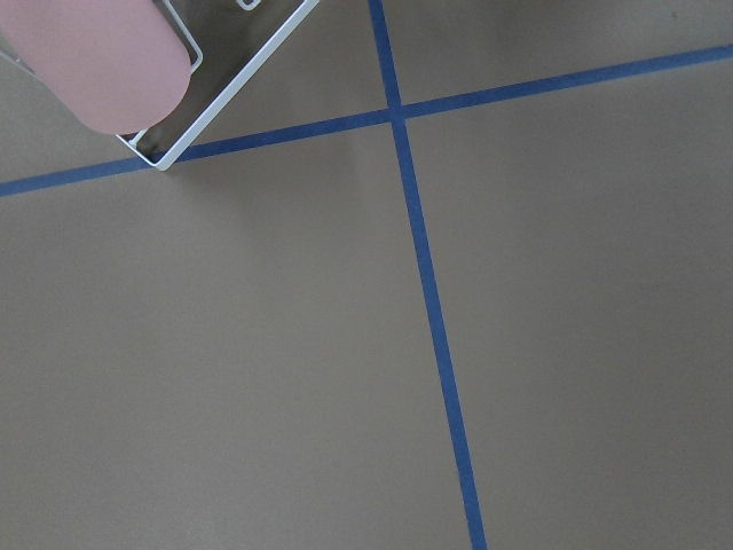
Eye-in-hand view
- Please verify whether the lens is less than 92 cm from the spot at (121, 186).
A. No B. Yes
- B. Yes
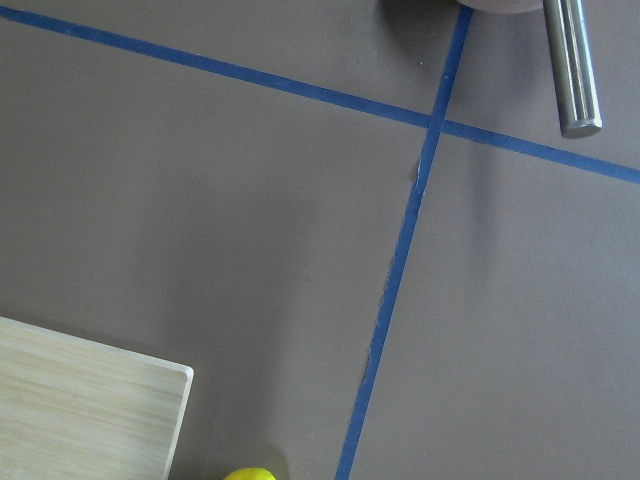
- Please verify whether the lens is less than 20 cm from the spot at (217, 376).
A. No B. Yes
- A. No
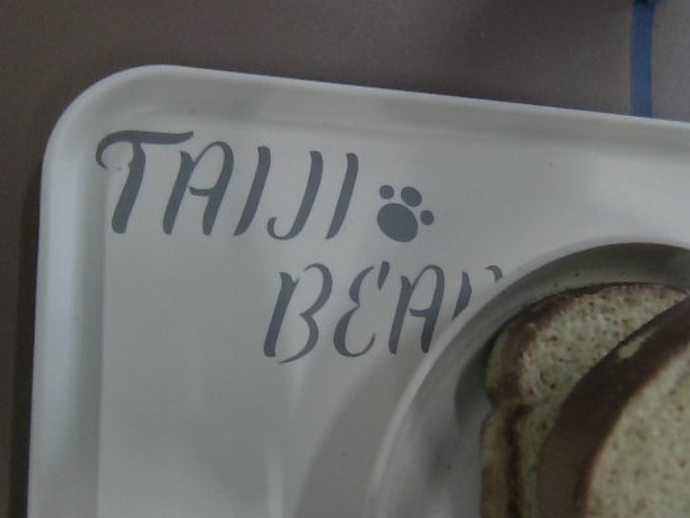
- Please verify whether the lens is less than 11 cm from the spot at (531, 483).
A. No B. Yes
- A. No
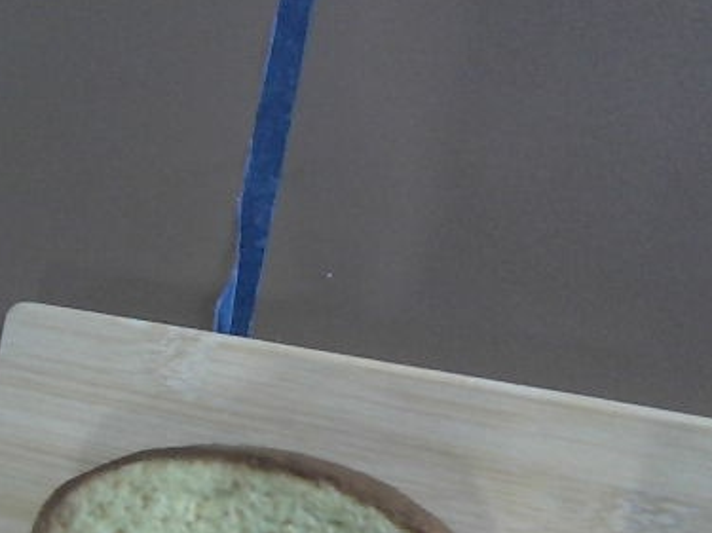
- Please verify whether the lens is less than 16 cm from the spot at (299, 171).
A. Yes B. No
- B. No
